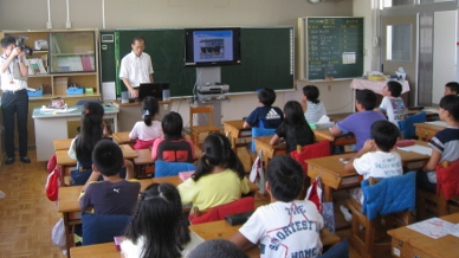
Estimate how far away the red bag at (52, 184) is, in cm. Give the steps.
Opposite edges: (56, 166), (52, 201)
Real size ≈ 25.2 cm
Size in the image = √((56 − 52)² + (201 − 166)²) = 35 px
Focal length ≈ 430 px
Distance from the camera = focal length × real size / size in the image = 430 × 25.2 / 35 = 309.6 cm
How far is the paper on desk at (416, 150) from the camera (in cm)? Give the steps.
Opposite edges: (397, 147), (431, 153)
Real size ≈ 28.5 cm
Size in the image = √((431 − 397)² + (153 − 147)²) = 35 px
Distance from the camera = focal length × real size / size in the image = 430 × 28.5 / 35 = 350.1 cm
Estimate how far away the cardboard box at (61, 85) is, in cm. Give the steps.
Opposite edges: (60, 76), (60, 95)
Real size ≈ 28.5 cm
Size in the image = 95 − 76 = 19 px
Distance from the camera = focal length × real size / size in the image = 430 × 28.5 / 19 = 645.0 cm
